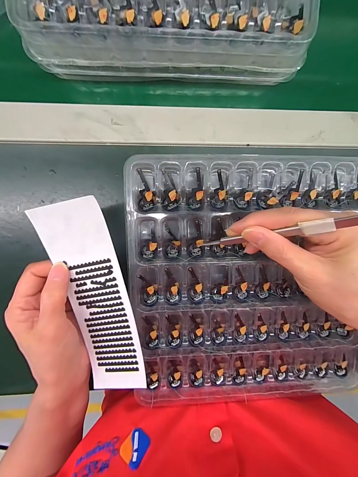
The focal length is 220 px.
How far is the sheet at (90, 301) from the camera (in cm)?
21.0
